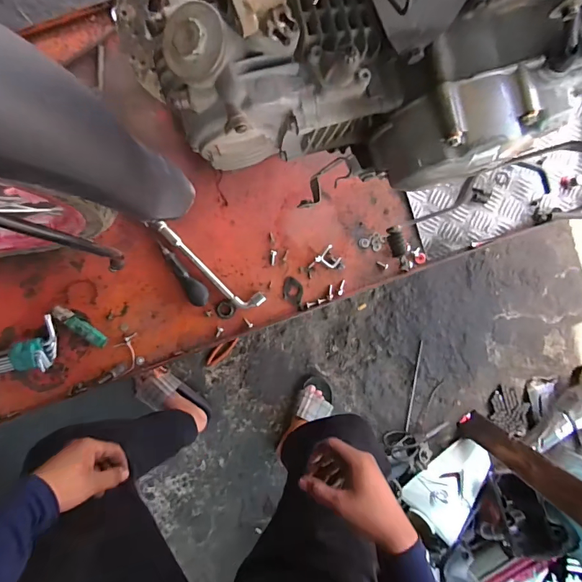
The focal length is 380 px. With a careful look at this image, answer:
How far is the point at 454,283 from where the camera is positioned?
111.6 centimetres

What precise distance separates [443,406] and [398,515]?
79.6 centimetres

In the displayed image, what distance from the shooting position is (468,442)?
110.4 cm

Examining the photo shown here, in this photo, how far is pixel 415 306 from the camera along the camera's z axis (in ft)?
3.66

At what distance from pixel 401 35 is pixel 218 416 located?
1.04 metres

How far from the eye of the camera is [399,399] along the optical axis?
3.720 feet

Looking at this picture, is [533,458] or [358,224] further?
[533,458]

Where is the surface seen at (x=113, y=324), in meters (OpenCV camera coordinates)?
(-0.312, 0.059, 0.667)

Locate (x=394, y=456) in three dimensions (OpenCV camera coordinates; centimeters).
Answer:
(29.1, 46.3, 106.1)

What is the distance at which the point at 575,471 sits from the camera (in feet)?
3.45

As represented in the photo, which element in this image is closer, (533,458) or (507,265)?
(533,458)

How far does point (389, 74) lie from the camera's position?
0.32m

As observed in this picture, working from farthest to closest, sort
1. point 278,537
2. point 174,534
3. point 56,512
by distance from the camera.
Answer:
point 174,534 > point 278,537 > point 56,512

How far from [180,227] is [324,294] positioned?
277 millimetres

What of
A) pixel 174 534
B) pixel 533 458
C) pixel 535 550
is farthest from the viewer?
pixel 174 534

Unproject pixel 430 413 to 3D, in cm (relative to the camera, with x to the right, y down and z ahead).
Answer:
(42.2, 36.9, 114.1)

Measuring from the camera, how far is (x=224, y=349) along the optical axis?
1099 millimetres

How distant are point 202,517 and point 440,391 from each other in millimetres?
806

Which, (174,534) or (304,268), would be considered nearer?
(304,268)

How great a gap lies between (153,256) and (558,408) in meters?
1.16

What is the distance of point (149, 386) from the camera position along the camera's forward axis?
996 millimetres

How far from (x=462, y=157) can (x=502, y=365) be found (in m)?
1.02

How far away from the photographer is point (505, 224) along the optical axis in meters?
0.69
